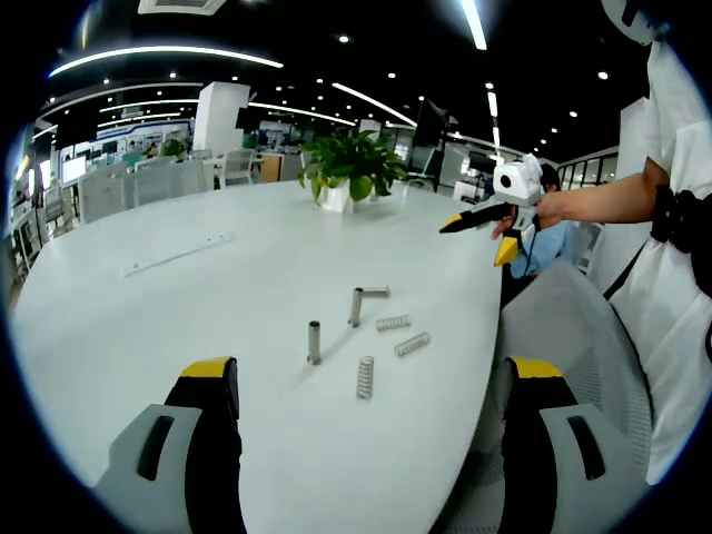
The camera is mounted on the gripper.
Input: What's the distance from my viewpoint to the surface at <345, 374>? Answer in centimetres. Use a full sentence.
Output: Along the camera's viewing axis, the surface at <345, 374> is 24.1 cm out.
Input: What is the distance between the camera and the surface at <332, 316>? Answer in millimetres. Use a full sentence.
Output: The surface at <332, 316> is at a depth of 327 mm.
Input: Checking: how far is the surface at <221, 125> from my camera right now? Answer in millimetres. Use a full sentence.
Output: The surface at <221, 125> is at a depth of 3781 mm.
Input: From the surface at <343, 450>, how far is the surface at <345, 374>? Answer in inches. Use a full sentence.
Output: Measured point to point, the surface at <343, 450> and the surface at <345, 374> are 3.6 in apart.
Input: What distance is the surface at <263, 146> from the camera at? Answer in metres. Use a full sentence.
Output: The surface at <263, 146> lies at roughly 5.198 m from the camera.
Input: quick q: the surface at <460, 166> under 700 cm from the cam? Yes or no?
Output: Yes.
